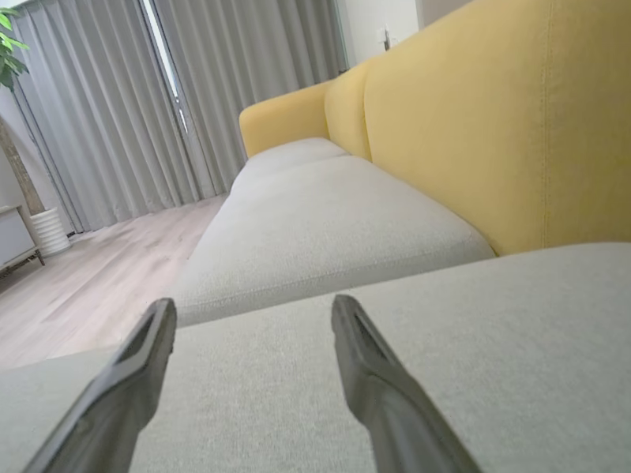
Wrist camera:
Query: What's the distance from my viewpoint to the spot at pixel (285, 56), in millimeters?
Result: The depth is 3448 mm.
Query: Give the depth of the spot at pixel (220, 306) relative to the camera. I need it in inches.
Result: Maybe 24.2 in.
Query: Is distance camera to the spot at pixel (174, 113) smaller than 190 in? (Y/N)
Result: Y
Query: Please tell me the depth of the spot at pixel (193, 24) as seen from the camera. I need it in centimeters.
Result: Estimated at 331.3 cm.
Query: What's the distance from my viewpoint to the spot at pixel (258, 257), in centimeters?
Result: Its depth is about 68.7 cm.
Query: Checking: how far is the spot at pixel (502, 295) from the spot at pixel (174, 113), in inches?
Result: About 142.2 in.
